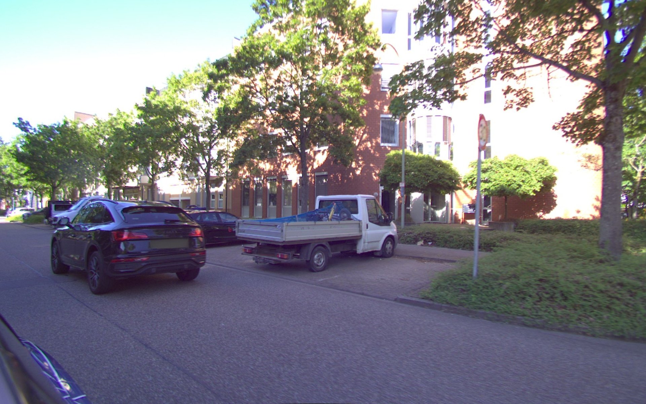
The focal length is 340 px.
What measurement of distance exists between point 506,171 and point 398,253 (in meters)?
9.73

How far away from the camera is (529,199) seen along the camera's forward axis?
1977cm

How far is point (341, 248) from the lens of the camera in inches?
374

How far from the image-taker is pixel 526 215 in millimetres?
19845

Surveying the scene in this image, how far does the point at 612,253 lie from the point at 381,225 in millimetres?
5284

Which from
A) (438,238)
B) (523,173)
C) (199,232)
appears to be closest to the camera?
(199,232)

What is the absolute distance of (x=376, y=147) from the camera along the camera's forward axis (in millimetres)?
21641

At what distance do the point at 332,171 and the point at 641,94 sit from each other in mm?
15555

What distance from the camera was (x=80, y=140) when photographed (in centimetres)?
3210

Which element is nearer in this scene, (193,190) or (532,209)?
(532,209)

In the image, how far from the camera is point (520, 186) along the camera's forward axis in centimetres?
1653

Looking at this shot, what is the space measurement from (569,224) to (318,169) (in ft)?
47.4

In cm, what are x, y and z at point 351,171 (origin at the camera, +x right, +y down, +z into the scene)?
(217, -184, 2178)

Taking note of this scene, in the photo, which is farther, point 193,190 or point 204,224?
point 193,190

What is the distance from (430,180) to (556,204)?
8.79 meters

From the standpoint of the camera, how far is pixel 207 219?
19.4 feet

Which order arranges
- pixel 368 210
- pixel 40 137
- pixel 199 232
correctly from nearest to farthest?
1. pixel 199 232
2. pixel 368 210
3. pixel 40 137

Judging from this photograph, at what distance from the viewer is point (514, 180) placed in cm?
1660

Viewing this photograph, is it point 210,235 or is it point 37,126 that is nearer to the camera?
point 210,235

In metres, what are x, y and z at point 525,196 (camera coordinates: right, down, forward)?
(10.68, -0.25, 17.32)

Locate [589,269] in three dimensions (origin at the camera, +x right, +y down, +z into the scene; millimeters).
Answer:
(4262, 1046, 5269)

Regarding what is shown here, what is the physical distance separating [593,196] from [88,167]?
44621 mm

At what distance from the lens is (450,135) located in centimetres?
2156
